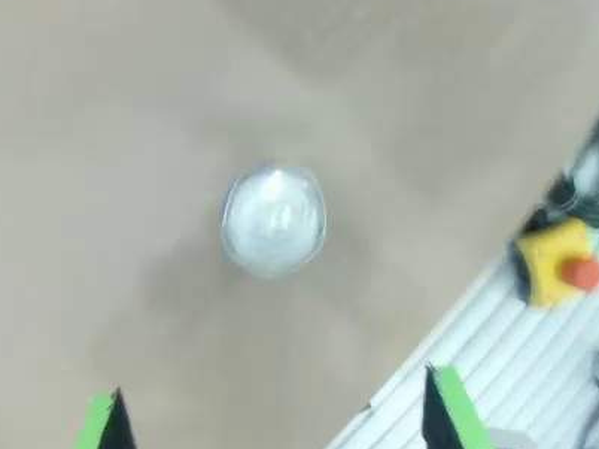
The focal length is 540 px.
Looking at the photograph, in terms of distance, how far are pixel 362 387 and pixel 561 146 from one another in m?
0.262

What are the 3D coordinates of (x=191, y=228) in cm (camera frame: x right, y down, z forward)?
(-7.8, 0.3, 38.4)

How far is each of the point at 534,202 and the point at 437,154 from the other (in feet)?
0.318

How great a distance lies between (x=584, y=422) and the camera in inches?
23.65

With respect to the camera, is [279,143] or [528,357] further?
[528,357]

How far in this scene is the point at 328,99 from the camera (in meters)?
0.393

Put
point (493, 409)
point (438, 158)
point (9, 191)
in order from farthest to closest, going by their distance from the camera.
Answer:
point (493, 409) > point (438, 158) > point (9, 191)

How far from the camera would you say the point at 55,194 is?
367mm

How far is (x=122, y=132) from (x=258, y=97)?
0.102 meters

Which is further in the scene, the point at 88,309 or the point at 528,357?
the point at 528,357

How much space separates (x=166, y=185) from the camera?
379mm

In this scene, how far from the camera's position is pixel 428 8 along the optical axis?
400 mm

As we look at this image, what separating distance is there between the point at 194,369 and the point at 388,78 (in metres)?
0.265

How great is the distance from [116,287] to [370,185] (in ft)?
0.665

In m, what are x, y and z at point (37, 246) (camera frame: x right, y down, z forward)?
(-0.193, 0.016, 0.367)

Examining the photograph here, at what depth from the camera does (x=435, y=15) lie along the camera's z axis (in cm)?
40.1

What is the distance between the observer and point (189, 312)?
0.386m

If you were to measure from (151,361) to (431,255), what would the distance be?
22.9cm

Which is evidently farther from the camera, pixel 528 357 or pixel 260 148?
pixel 528 357

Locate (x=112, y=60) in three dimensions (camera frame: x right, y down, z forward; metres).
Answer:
(-0.136, -0.122, 0.368)

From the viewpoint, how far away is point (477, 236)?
417 mm

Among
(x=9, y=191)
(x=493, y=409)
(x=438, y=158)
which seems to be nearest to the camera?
(x=9, y=191)

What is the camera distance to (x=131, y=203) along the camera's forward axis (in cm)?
37.6
